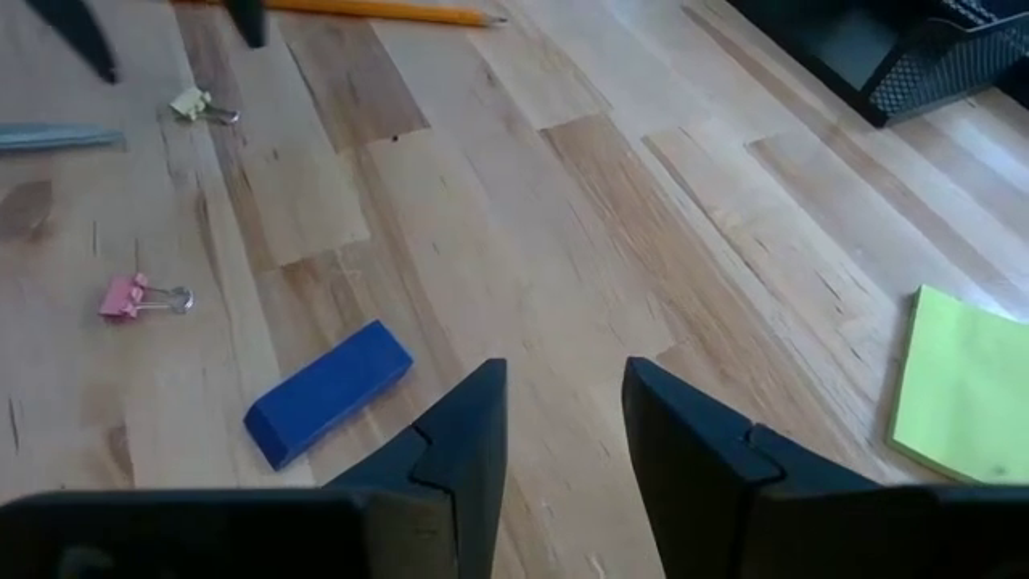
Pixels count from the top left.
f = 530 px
[INFO] the small purple-blue block depth estimate: 6 in.
